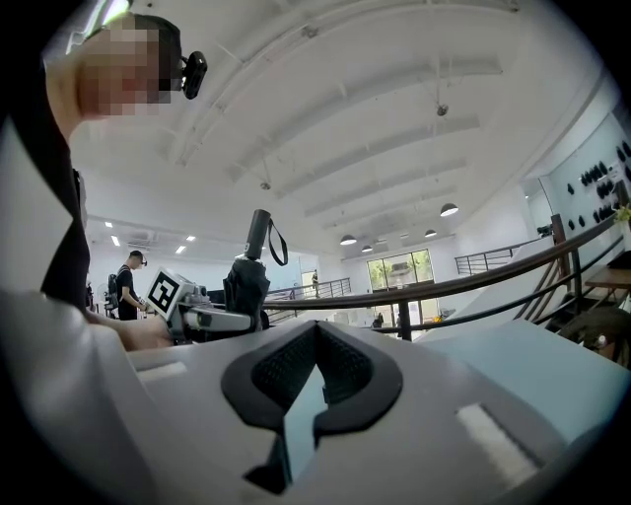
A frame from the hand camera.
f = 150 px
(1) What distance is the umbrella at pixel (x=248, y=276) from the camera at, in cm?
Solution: 22.9 cm
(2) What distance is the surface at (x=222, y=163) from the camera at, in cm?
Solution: 253.6 cm
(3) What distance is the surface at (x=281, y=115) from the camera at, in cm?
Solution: 195.4 cm
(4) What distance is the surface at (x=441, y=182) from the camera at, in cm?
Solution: 385.9 cm
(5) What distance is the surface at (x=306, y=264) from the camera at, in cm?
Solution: 626.0 cm
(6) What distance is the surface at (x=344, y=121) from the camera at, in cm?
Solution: 227.6 cm
